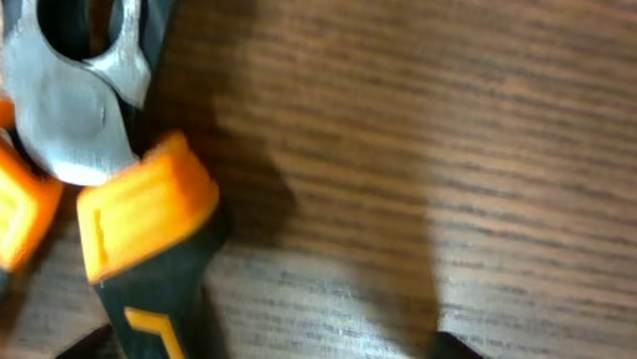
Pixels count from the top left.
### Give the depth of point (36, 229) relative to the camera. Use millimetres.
63 mm.

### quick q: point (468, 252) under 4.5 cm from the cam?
no

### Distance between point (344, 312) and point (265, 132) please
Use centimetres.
They're about 4.0 cm apart.

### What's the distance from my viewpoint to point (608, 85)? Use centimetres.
That's 8.3 cm.

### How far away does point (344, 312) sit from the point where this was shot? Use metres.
The depth is 0.096 m.

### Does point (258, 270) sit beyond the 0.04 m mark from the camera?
yes

